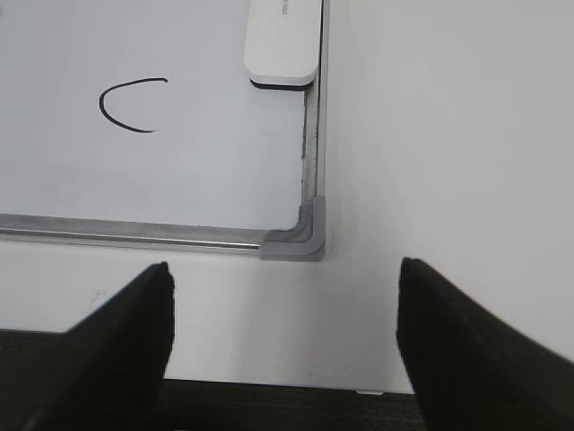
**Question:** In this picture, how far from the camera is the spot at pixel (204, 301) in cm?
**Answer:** 31.0 cm

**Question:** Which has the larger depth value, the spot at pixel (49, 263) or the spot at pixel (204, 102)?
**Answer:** The spot at pixel (204, 102)

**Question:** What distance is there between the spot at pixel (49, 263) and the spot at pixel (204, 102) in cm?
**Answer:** 17.1 cm

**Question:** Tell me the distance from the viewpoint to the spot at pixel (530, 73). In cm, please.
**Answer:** 39.7 cm

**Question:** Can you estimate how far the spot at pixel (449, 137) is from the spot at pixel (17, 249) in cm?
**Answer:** 34.6 cm

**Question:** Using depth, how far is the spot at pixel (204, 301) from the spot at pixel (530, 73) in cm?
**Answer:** 34.3 cm

